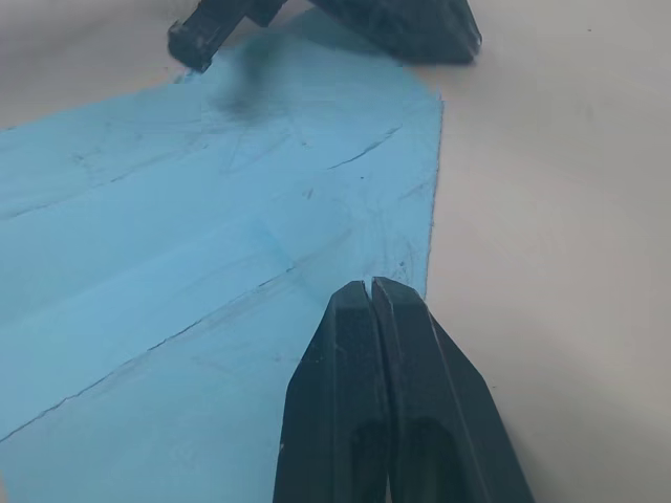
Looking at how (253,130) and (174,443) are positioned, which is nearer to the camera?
(174,443)

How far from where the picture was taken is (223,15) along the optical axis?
12.3 centimetres

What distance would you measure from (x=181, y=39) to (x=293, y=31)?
2.26 inches

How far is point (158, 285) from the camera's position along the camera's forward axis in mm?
104

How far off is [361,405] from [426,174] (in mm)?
83

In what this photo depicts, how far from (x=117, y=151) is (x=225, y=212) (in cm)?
4.8

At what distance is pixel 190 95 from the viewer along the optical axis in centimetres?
14.7

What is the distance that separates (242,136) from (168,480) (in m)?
0.101

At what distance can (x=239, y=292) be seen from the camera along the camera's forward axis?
10.3cm

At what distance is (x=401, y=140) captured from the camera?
13.3 centimetres

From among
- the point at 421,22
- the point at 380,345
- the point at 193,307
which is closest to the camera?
the point at 380,345

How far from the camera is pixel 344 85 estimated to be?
14.9 centimetres

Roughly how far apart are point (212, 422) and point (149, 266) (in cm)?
4.5

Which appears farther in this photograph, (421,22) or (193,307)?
(421,22)

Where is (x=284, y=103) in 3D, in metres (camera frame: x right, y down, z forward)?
(-0.018, -0.052, 0.146)

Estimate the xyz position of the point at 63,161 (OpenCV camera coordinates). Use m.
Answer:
(-0.088, -0.028, 0.132)

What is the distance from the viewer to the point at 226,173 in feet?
0.422

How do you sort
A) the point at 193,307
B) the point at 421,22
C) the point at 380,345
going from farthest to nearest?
the point at 421,22 > the point at 193,307 > the point at 380,345

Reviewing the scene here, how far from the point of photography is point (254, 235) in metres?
0.114

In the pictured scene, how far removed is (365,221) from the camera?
11.6cm

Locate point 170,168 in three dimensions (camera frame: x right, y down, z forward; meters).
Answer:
(-0.052, -0.026, 0.130)

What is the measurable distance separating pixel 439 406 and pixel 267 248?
0.214ft

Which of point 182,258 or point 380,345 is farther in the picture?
point 182,258
